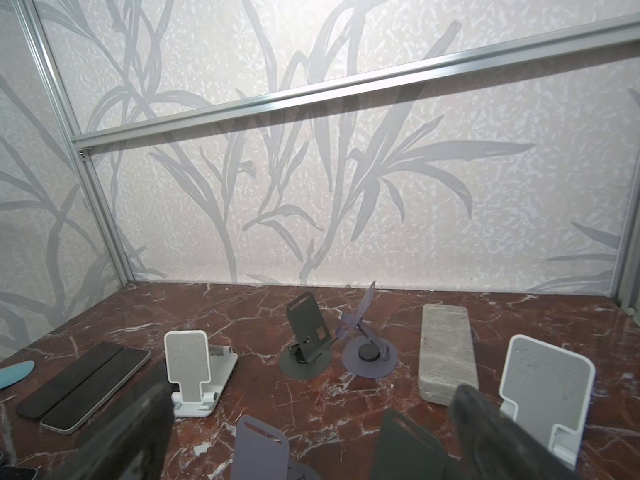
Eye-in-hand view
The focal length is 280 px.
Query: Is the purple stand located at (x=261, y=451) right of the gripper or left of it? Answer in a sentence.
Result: To bring the tool in line with the purple stand located at (x=261, y=451), nudge it left.
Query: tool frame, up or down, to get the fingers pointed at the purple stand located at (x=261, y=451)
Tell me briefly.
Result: You'd move down.
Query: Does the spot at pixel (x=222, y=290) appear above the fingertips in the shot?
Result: Yes.
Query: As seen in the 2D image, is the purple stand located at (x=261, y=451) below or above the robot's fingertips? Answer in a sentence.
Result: The purple stand located at (x=261, y=451) appears below the robot's fingertips in the 2D image.
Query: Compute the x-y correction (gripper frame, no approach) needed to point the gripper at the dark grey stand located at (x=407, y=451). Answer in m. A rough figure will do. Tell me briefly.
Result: Go 0.08 meters to the right and 0.18 meters down.
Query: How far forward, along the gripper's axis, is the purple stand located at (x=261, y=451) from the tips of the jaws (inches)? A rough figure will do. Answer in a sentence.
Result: The approach-axis offset between the TCP and the purple stand located at (x=261, y=451) is 3 inches.
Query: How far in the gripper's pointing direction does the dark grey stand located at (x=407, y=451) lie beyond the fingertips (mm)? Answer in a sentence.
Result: For the fingertips to be even with the dark grey stand located at (x=407, y=451), the arm must advance 77 millimeters.
